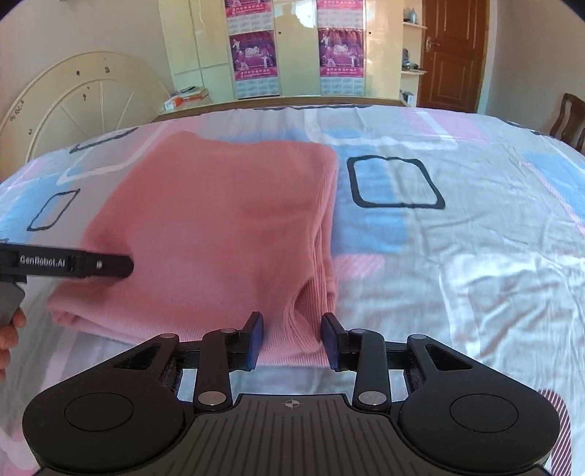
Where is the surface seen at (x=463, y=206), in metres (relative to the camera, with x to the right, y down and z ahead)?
(0.192, -0.054, 0.263)

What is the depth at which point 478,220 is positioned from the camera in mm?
246

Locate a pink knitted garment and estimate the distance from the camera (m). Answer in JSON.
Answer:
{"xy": [219, 227], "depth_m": 0.200}

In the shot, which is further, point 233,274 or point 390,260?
point 390,260

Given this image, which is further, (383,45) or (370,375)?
(383,45)

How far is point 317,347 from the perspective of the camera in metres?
0.138

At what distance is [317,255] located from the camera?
17.7cm

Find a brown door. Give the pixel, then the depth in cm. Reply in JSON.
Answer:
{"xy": [453, 55], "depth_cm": 201.3}

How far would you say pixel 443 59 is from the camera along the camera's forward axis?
207.9cm

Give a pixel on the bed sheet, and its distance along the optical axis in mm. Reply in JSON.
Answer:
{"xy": [457, 238], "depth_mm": 232}

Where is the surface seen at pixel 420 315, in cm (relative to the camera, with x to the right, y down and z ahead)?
(9.5, 4.6, 18.5)

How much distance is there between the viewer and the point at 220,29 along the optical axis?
1.707 meters

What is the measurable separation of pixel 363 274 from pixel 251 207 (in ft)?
0.345

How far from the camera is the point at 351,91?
2126 millimetres

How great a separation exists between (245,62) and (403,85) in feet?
5.120

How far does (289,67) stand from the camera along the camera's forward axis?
1988 millimetres

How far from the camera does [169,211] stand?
21.1 centimetres

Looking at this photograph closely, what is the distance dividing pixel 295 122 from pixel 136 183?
0.311 m

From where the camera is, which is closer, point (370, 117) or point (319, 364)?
point (319, 364)

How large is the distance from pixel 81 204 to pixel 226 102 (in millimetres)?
2154
